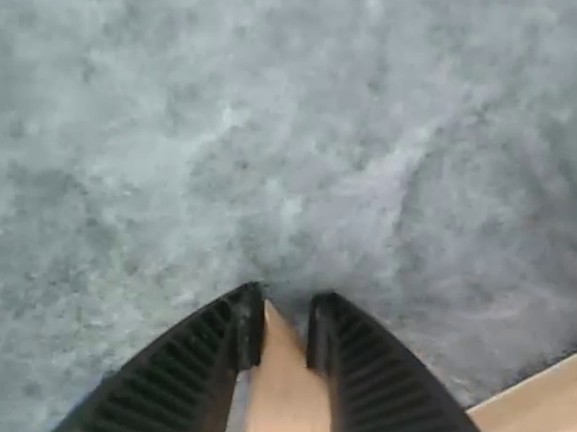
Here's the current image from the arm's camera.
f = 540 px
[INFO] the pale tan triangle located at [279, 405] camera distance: 12.2 cm
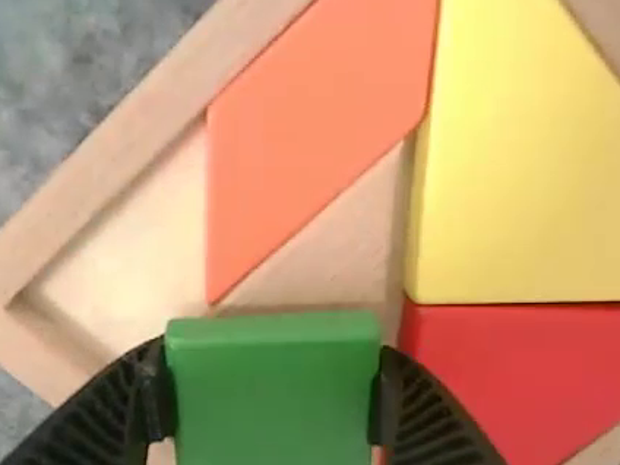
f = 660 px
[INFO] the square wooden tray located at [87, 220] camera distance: 11.2 cm
